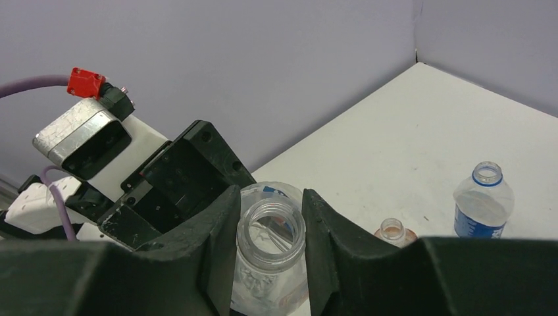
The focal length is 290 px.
Pixel [101, 85] is how far from the camera in centimetres?

18.8 cm.

Do you think pixel [289, 284] or pixel [278, 80] is closer to the camera?

Pixel [289, 284].

how far away is pixel [229, 65] from the camera in this shot
Measure in centimetres.

64.6 cm.

closer to camera: pixel [237, 131] or pixel [500, 154]?

Pixel [500, 154].

What distance separates pixel [25, 33] from the camera in centimetres?

47.3 cm.

Compute the norm of the vector from pixel [237, 131] to pixel [289, 284]. Measure in centimetres.

63.1 cm.

